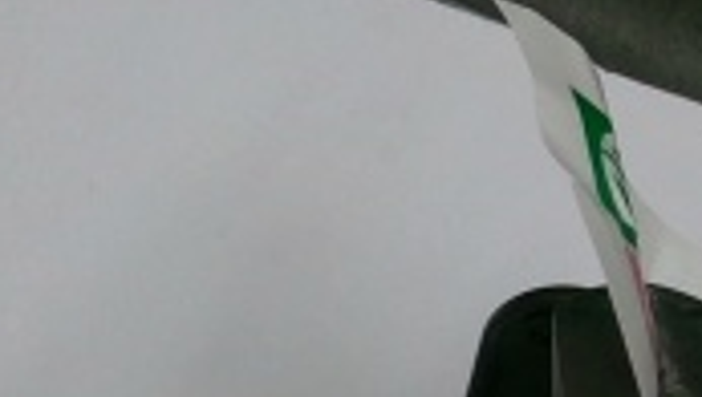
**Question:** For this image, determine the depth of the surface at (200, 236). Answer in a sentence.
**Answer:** It's about 368 millimetres away.

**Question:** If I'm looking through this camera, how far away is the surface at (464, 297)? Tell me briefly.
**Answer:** Maybe 354 millimetres.

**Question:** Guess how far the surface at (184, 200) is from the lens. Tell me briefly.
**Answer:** Depth: 379 millimetres.

